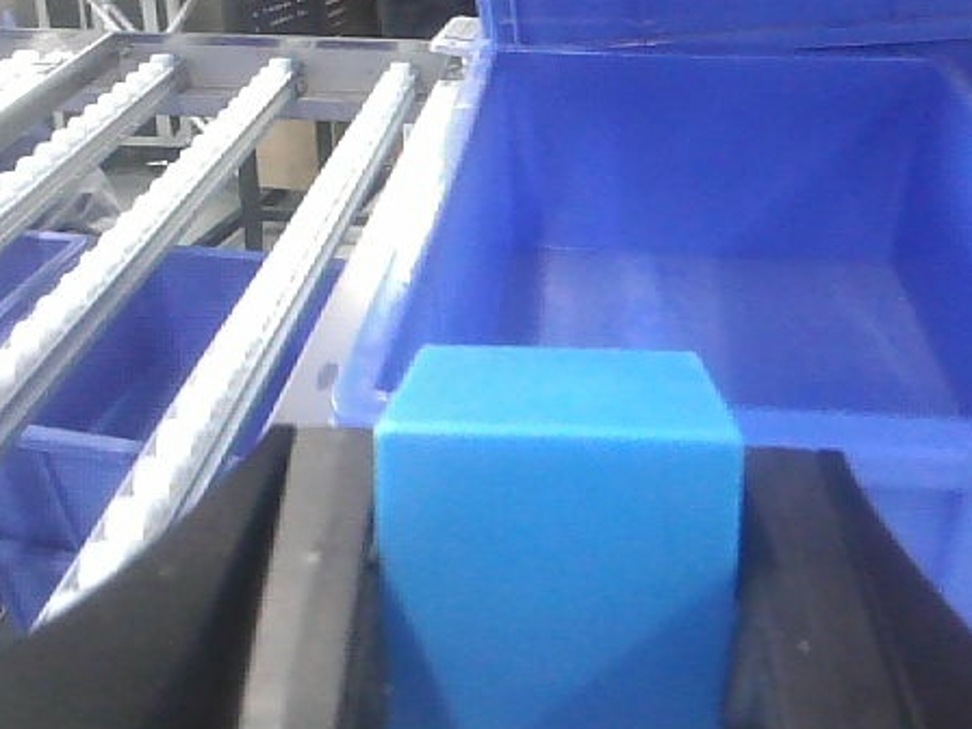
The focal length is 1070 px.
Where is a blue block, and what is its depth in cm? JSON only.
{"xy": [558, 484], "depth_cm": 9.6}
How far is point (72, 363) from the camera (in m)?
0.79
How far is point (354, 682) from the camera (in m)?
0.09
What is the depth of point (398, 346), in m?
0.46
